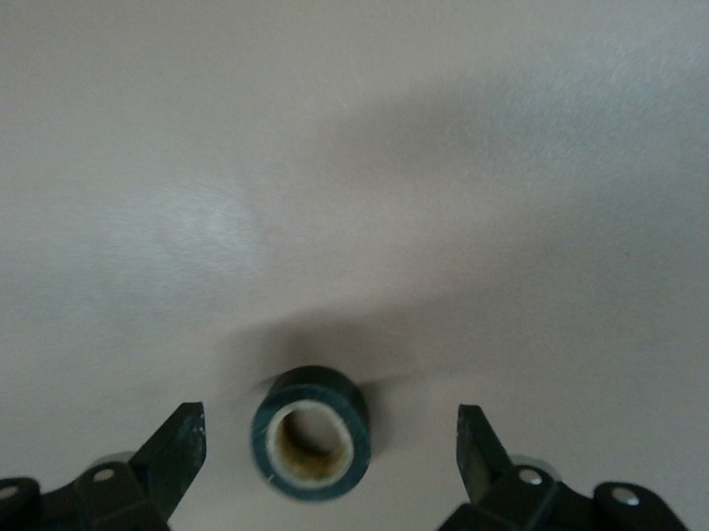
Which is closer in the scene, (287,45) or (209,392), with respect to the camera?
(287,45)

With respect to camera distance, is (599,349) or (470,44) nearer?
(470,44)

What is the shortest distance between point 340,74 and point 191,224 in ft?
0.27

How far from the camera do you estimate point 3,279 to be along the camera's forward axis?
0.18 meters

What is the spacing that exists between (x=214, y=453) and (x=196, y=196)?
112 mm

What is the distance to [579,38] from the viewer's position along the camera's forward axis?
0.15m

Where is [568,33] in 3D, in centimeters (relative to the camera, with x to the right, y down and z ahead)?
(7.5, -8.5, 15.2)

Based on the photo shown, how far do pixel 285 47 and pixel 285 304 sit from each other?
98mm

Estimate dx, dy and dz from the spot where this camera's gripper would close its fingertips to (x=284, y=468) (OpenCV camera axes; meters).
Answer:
(-0.019, 0.018, 0.008)

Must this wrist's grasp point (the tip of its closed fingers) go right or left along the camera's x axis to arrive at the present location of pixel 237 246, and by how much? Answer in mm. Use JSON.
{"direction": "left", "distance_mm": 38}

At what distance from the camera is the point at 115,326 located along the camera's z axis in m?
0.18

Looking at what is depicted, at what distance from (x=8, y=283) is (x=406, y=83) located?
0.18 metres

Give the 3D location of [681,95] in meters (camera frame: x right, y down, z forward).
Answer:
(0.118, -0.064, 0.155)

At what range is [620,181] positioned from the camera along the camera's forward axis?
16.1 centimetres

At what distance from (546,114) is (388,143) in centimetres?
5.9

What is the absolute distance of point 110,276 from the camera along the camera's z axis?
0.17 meters

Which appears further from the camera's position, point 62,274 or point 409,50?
point 62,274

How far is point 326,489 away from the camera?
0.17 meters

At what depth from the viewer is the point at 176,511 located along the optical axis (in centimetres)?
19.6

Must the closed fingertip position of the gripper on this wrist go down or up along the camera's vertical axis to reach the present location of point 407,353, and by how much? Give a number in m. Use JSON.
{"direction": "up", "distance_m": 0.028}

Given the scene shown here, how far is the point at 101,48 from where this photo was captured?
15.8cm

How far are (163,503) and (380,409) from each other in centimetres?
9.0

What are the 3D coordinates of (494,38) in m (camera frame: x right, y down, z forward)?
(0.049, -0.084, 0.153)

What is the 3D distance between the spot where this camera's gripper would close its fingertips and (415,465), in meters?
0.05

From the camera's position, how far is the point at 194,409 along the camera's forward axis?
14.4cm
